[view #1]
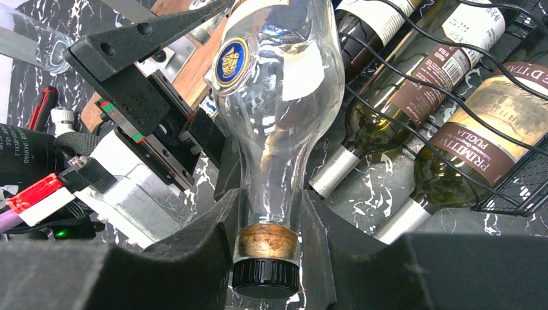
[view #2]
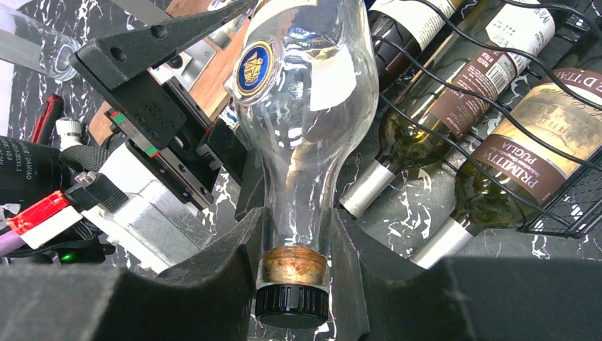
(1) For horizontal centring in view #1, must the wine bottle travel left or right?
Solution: left
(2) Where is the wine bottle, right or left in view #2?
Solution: right
